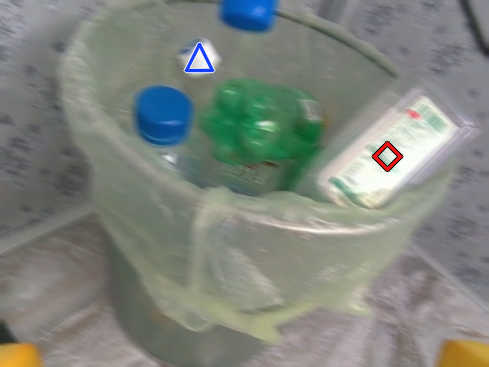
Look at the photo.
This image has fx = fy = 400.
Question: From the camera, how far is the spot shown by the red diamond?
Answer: 224 mm

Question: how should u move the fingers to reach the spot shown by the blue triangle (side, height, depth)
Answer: Left 32 mm, then up 49 mm, then forward 299 mm

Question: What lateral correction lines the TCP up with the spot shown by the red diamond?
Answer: Right 86 mm

